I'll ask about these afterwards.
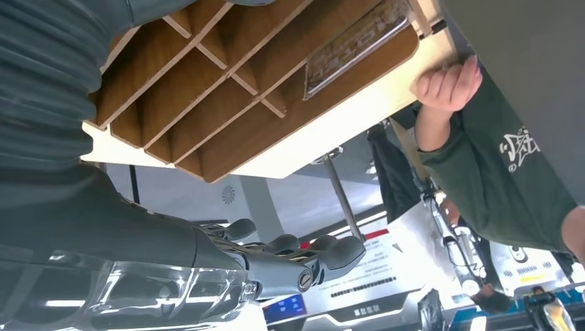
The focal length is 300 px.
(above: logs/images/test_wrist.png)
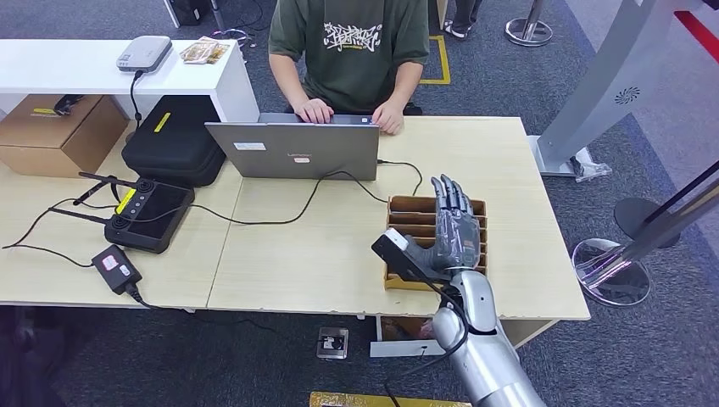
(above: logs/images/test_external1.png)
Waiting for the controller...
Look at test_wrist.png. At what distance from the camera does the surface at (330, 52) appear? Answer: 15.6 cm
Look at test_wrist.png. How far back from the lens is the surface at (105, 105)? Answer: 19.5 cm
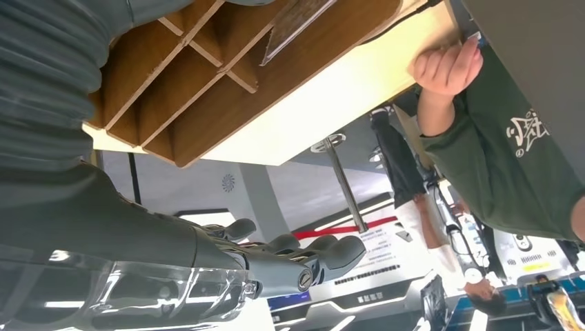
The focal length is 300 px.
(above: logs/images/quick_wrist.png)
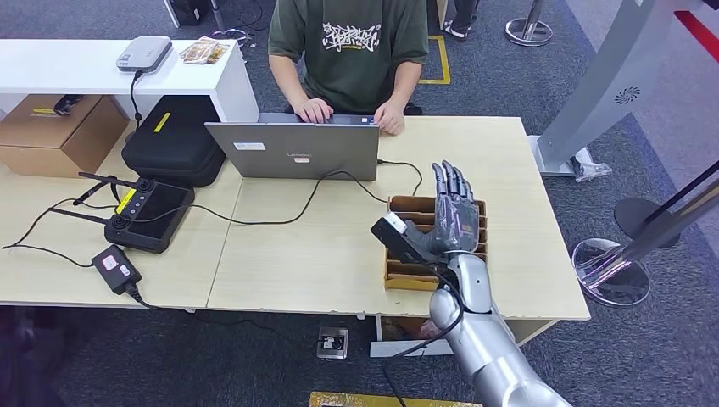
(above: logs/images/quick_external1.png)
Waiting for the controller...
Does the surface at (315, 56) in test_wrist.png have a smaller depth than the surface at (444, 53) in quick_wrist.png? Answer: yes
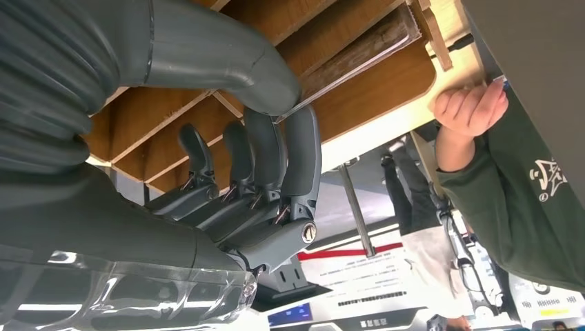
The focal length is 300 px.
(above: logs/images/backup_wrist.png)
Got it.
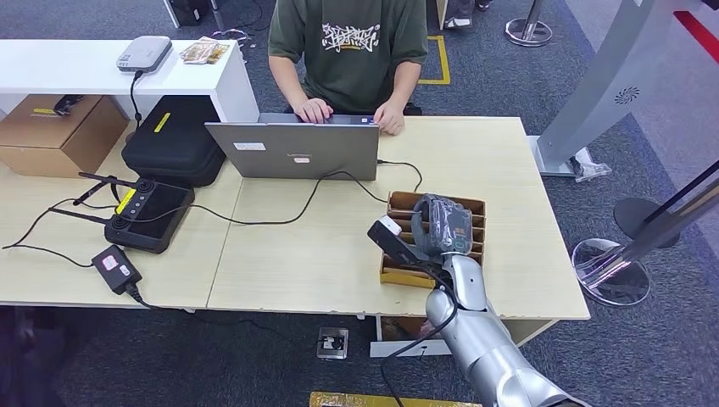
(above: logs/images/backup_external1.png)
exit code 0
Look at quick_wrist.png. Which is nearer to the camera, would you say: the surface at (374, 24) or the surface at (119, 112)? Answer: the surface at (374, 24)
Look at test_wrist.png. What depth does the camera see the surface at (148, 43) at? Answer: 18.1 cm
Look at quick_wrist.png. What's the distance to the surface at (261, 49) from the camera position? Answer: 18.6 cm
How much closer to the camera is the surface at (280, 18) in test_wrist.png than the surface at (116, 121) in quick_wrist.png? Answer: 3.8 cm
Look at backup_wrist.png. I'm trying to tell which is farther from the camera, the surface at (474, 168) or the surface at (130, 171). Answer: the surface at (474, 168)
